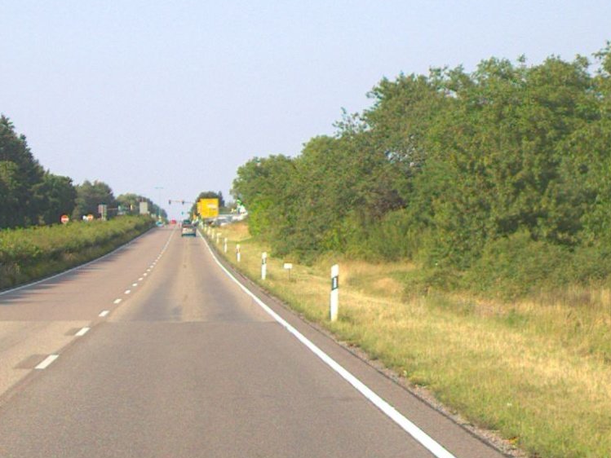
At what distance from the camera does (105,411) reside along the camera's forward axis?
24.1 meters

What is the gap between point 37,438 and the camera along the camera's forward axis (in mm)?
20842

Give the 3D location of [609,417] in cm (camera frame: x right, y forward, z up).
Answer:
(262, 2421, -162)

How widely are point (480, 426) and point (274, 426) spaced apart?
5.45 feet

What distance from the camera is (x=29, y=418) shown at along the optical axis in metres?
23.2

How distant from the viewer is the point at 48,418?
913 inches

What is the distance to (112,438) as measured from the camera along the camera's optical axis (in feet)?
68.1

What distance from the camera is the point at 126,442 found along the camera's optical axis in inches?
796

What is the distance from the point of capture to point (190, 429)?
21.8 metres

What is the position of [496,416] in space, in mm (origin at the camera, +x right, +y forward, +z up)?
(1634, 24008, -1594)

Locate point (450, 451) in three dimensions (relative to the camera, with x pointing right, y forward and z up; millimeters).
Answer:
(1025, 19749, -1559)

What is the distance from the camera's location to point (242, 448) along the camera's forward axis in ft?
65.3

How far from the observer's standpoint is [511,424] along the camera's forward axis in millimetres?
23508
